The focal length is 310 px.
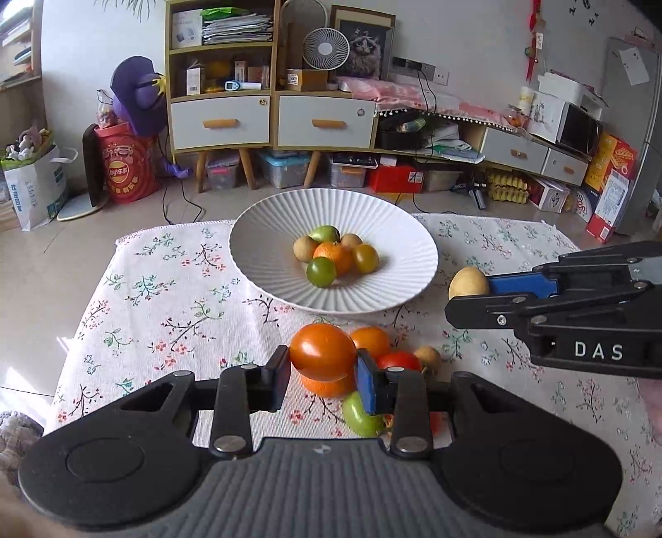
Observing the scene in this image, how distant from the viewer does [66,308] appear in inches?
25.67

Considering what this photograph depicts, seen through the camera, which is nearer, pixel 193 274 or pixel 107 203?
pixel 193 274

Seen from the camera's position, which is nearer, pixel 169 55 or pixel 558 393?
pixel 558 393

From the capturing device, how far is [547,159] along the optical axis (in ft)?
3.985

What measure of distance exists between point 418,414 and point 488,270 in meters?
0.344

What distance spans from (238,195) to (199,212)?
0.179 meters

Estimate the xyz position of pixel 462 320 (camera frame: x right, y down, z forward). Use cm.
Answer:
(7.0, 1.8, 14.3)

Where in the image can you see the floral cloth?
(166,298)

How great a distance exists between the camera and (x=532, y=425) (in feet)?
0.178

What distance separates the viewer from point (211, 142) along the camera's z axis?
978 millimetres

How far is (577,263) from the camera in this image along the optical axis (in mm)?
129

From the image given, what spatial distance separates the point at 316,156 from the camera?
3.710ft

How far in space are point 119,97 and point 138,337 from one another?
3.390 ft

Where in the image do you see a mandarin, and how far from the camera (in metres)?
[333, 257], 0.288 metres

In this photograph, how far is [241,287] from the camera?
0.294m

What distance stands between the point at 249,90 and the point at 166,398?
43.65 inches

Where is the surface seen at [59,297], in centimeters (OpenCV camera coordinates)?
(-78.3, 4.3, 67.2)

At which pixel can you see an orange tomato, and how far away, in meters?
(323, 352), 0.143 meters

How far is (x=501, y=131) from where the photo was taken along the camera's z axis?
1102 millimetres

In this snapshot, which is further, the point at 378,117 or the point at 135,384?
the point at 378,117
